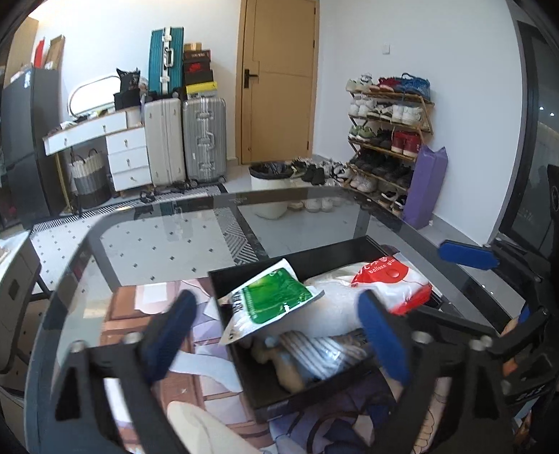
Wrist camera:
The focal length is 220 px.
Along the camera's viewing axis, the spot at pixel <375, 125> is 5.1 feet out.
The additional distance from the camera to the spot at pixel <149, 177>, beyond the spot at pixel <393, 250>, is 4.0 feet.
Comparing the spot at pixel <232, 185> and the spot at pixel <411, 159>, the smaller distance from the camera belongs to the spot at pixel <411, 159>.
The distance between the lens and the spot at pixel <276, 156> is 8.1 feet.
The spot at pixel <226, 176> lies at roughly 6.5 feet from the camera.
